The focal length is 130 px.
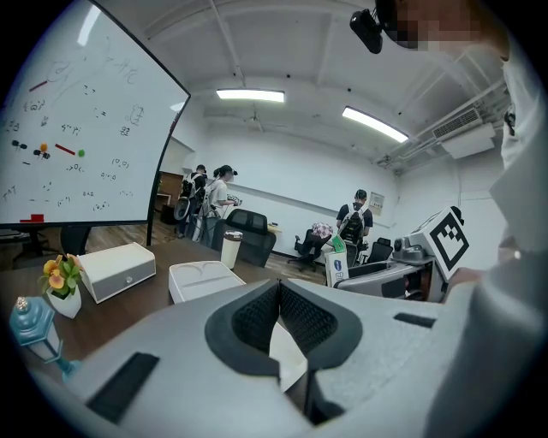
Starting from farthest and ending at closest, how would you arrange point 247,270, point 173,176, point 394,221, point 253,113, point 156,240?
1. point 173,176
2. point 394,221
3. point 253,113
4. point 156,240
5. point 247,270

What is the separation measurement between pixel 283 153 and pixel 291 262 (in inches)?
102.01

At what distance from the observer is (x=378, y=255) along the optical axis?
252.7 centimetres

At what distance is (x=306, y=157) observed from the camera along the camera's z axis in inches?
115.15

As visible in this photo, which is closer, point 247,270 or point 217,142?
point 247,270

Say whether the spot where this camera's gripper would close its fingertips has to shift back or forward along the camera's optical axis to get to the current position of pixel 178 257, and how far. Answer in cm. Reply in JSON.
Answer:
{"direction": "forward", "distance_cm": 41.8}

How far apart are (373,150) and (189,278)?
3.907 m

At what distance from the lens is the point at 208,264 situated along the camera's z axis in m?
0.423

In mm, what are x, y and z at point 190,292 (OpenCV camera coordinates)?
(-217, 195, 266)

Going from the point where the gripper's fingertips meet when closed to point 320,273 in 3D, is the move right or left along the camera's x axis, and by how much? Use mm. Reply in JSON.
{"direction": "right", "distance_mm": 972}

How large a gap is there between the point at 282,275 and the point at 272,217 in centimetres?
237.1

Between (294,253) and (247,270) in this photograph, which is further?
(294,253)

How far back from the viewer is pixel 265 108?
239.5cm

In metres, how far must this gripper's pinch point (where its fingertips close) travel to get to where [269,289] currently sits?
0.025

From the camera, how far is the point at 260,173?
3.035m

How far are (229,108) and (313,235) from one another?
141.89 inches

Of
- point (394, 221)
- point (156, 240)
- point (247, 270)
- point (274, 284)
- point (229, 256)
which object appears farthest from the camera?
point (394, 221)

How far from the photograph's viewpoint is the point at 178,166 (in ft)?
10.178

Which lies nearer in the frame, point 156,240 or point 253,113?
point 156,240

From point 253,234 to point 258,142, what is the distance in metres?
2.864

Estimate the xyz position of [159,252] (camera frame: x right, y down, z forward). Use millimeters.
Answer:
(-556, 174, 486)

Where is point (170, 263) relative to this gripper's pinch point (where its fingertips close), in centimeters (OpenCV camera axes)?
(-46.6, 15.1, 34.7)

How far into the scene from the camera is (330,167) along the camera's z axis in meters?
2.886

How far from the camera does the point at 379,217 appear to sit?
281.4 cm

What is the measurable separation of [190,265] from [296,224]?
2.714 meters

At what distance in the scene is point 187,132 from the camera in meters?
2.495

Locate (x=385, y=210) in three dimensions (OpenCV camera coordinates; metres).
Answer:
(2.902, -0.154, 2.795)
